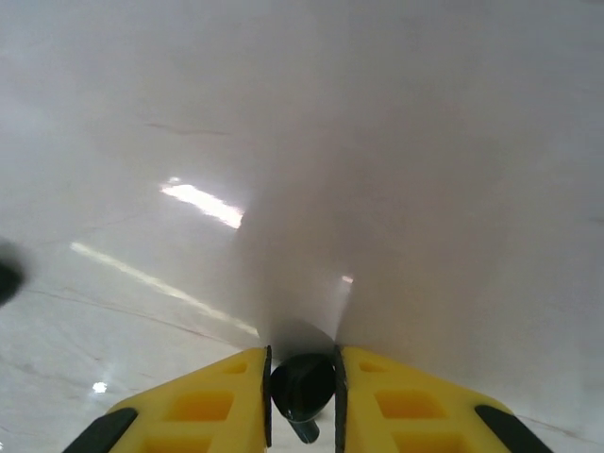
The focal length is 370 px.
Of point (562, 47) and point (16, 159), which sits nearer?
point (562, 47)

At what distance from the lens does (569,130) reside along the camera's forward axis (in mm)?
59

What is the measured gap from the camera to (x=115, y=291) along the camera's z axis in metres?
0.096

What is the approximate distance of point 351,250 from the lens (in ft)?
0.252

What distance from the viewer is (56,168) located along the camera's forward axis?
0.267 feet

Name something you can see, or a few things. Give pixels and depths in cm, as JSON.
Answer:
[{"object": "black earbud", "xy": [302, 385], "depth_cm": 8.5}]

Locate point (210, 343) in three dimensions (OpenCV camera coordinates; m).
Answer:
(-0.023, 0.031, 0.099)

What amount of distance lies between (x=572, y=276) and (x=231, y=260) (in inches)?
2.71

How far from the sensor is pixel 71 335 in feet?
0.357

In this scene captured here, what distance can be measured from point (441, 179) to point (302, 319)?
45mm

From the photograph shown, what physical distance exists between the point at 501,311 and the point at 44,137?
4.06 inches

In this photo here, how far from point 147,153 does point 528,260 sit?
0.078 metres

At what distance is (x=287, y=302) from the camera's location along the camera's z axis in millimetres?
87

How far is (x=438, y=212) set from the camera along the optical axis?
69mm

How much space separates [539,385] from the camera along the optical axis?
8.4cm

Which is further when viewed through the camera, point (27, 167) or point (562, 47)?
point (27, 167)

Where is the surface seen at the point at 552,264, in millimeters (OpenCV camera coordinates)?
(48, 7, 70)

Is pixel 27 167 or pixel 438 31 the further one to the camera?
pixel 27 167
